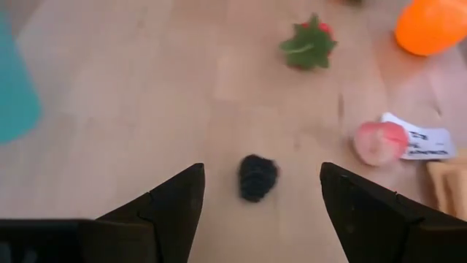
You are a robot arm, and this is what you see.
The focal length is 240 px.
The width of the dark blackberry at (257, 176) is 21 mm.
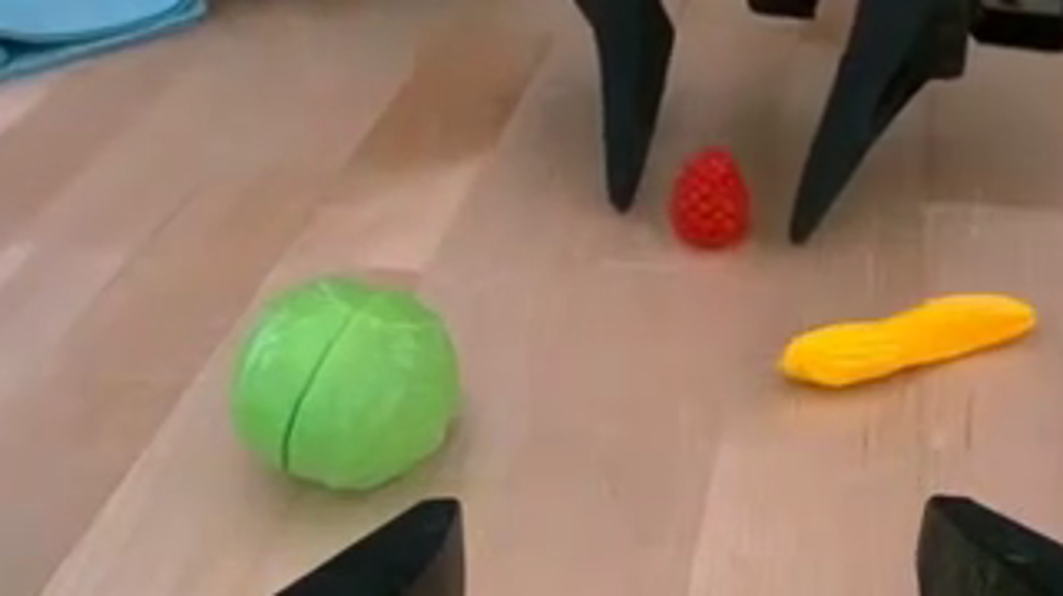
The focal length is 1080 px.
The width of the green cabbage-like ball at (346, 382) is 51 mm.
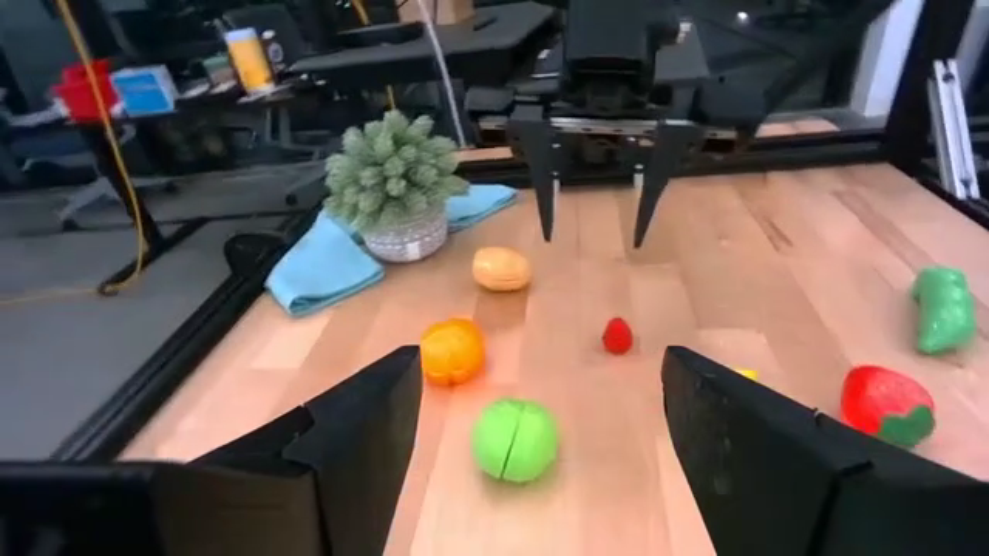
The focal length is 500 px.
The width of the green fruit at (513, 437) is 51 mm.
